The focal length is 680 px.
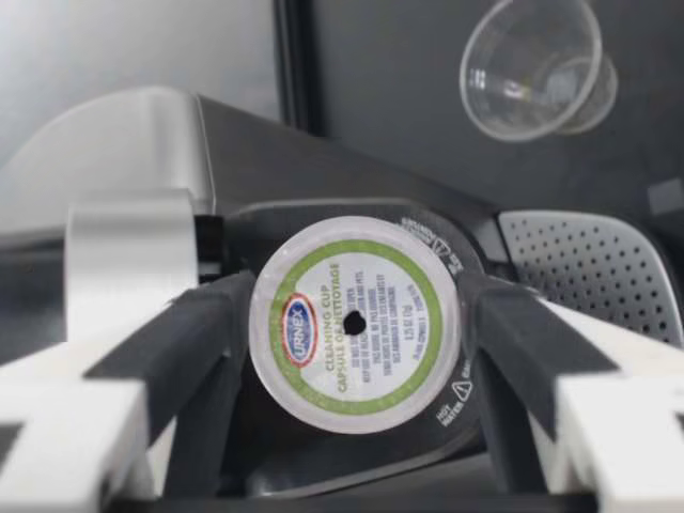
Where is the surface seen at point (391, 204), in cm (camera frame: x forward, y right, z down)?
(22.7, 0.9, -1.6)

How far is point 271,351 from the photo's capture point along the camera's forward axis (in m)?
0.13

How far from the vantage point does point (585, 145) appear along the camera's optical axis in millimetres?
458

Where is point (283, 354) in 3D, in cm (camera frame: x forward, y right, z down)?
(12.8, -1.5, 1.9)

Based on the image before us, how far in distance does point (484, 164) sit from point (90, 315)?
381mm

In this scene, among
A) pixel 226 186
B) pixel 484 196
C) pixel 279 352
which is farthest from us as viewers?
pixel 484 196

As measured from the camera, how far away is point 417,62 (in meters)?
0.56

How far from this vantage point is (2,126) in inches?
24.90

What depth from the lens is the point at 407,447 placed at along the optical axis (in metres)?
0.21

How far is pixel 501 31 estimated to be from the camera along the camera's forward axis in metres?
0.44

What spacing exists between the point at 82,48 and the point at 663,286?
58.8 centimetres

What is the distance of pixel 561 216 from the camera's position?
0.43m

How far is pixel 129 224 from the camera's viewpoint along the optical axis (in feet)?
0.62

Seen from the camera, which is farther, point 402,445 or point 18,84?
point 18,84

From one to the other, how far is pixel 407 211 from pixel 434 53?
36.0 cm

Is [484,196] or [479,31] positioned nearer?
[479,31]

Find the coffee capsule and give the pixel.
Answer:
(355, 324)

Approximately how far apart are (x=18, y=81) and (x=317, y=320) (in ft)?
2.07
